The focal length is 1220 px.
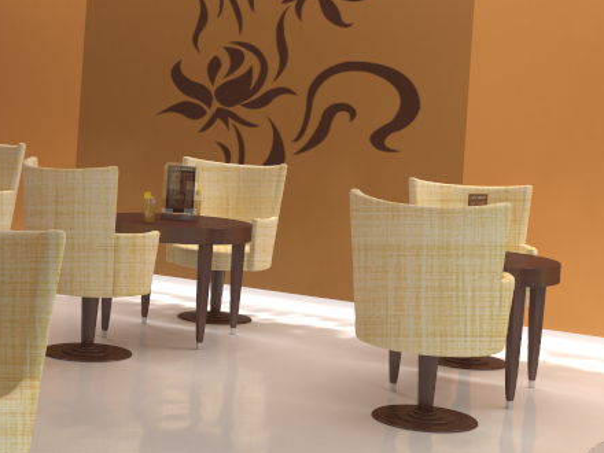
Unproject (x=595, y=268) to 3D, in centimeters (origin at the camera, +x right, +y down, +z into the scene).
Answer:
(181, 25, 760)

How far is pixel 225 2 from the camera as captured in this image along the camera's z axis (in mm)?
8662

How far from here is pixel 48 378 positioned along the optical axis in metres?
5.88

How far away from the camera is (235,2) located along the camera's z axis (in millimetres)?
8627

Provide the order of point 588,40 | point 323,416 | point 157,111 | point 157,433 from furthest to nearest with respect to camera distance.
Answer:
1. point 157,111
2. point 588,40
3. point 323,416
4. point 157,433

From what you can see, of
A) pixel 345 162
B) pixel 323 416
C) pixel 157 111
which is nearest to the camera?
pixel 323 416

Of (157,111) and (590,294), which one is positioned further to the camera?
(157,111)

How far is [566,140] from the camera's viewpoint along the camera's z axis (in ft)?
25.1

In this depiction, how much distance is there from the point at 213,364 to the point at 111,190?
3.59ft

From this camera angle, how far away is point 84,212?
6083mm

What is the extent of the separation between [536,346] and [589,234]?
4.72 ft

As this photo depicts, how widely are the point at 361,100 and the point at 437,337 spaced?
10.8ft

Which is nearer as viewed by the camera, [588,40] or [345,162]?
[588,40]

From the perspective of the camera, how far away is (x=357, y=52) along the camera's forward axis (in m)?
8.23

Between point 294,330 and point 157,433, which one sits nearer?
point 157,433

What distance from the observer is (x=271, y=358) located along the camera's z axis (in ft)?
22.1

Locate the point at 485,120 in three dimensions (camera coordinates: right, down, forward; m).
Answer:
(1.18, -0.69, 7.86)

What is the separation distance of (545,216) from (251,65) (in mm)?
2343

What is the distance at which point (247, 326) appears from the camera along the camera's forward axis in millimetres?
7706

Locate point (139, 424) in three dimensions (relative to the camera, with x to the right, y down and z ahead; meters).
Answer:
(-0.68, 0.82, 5.14)

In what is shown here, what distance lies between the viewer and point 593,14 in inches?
296

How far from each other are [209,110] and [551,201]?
8.43 ft

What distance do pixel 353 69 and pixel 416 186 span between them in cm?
145
